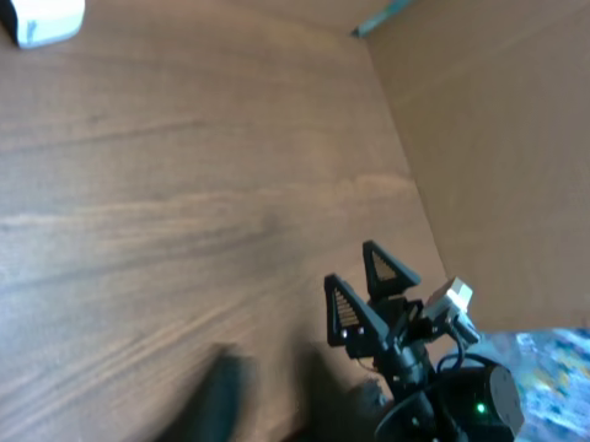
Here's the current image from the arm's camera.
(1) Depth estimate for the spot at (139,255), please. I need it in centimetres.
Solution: 48.5 centimetres.
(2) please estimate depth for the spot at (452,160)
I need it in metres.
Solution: 0.988 metres.
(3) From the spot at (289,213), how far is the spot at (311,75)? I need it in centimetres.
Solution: 34.5 centimetres.
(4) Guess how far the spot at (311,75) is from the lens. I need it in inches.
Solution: 34.0 inches.
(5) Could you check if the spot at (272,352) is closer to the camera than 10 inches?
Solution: No.
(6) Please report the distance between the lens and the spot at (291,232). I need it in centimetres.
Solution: 68.9 centimetres.
